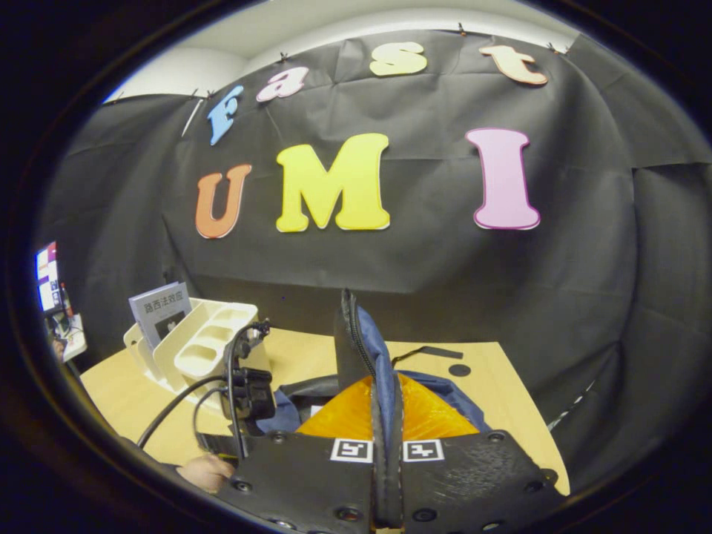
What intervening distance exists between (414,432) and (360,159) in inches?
26.92

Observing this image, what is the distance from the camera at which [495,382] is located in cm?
43.5

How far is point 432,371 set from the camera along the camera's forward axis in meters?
0.521

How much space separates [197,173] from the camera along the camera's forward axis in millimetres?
869

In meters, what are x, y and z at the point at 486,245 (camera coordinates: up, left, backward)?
(0.067, -0.309, -0.525)

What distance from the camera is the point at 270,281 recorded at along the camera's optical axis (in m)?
0.763

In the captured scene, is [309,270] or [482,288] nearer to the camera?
[482,288]

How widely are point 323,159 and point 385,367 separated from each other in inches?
27.26

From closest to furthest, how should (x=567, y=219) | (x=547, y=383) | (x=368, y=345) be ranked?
(x=368, y=345)
(x=567, y=219)
(x=547, y=383)

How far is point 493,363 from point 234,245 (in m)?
0.922

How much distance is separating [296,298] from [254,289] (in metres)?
0.178

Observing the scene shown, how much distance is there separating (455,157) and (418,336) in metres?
0.559

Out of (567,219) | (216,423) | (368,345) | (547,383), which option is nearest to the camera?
(368,345)

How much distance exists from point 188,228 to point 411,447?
117.3 cm

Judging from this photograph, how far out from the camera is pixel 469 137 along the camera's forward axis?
0.486m

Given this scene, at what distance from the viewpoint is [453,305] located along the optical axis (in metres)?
0.595

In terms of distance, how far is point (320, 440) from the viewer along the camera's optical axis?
6.4cm

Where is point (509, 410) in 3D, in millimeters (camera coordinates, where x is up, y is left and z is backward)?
(-317, -298, -329)

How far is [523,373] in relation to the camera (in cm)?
53.3

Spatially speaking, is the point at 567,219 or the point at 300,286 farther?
the point at 300,286

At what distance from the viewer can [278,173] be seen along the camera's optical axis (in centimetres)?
71.8

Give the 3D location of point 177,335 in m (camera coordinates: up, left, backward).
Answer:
(-0.144, 0.376, -0.382)

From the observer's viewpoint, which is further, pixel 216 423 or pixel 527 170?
pixel 527 170
